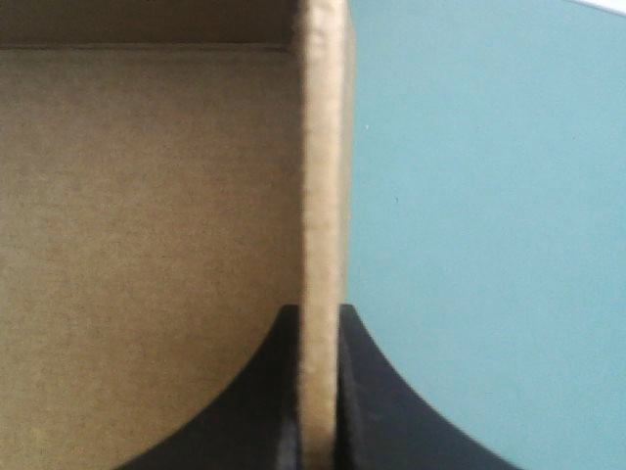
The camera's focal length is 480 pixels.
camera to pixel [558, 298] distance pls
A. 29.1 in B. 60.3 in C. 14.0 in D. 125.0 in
C
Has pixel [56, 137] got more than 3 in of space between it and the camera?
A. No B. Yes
B
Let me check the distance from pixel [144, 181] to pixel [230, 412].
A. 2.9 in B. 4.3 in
B
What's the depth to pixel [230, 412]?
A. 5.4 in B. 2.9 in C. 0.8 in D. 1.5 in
B
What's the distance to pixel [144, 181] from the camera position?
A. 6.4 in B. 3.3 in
A
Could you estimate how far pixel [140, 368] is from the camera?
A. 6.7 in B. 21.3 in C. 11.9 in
A
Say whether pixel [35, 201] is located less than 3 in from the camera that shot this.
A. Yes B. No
B
